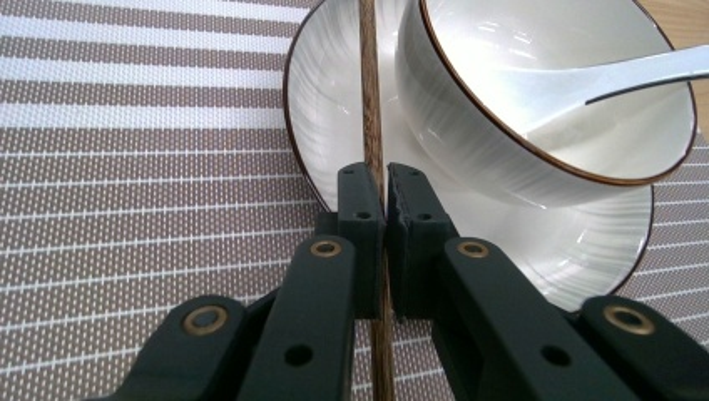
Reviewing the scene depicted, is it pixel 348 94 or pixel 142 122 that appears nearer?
pixel 142 122

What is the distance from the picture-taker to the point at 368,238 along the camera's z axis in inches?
3.26

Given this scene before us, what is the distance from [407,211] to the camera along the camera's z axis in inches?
3.34

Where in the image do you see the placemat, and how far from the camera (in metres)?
(142, 192), 0.143 metres

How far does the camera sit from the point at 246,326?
6.2cm

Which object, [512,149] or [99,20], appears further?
[99,20]

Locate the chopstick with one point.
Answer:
(370, 99)

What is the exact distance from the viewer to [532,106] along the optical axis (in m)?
0.156

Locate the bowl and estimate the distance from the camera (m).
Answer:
(477, 131), 0.110 m

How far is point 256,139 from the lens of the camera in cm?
16.4

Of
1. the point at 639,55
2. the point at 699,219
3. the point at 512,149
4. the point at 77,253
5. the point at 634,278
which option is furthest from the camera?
the point at 699,219

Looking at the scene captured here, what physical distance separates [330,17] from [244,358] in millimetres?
152

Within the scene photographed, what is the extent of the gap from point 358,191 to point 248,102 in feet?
0.330

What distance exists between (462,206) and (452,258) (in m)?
0.103

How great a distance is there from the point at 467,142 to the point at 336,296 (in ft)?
0.246

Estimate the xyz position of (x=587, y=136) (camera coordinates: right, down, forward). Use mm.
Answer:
(105, -29, 162)

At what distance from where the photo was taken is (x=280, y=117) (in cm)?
17.1

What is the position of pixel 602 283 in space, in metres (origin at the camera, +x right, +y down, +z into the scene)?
(0.102, 0.034, 0.148)

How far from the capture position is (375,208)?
0.287 ft

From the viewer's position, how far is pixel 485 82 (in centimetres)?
16.1
